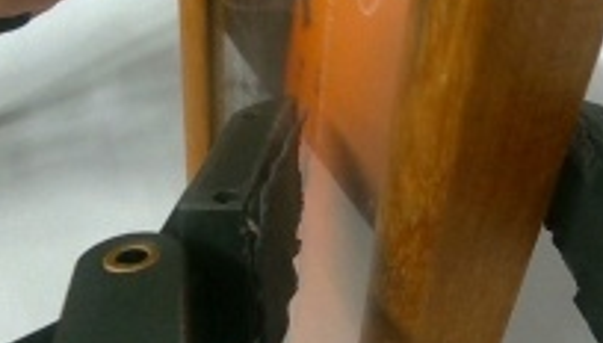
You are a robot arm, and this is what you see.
> What's the distance to the spot at column 474, row 270 from the camera position? Answer in inches. Roughly is fine.
3
> Which would the camera see as farther away: the spot at column 187, row 16 or the spot at column 131, row 288?
spot at column 187, row 16
> What depth does the camera see the spot at column 199, row 223 at? Answer in inches. Roughly is fine.
3
> The spot at column 33, row 102: how much farther than the spot at column 486, row 323? Answer in inches. Roughly is fine.
10
> how far away is the spot at column 187, row 16 from the spot at column 199, row 223
Answer in inches. Roughly is fine.
4
> How far back from the lens is the spot at column 509, row 294? Answer in inches. Roughly is fine.
3
> what's the real distance the spot at column 131, row 288 to the spot at column 33, row 102
Answer in inches. Roughly is fine.
13
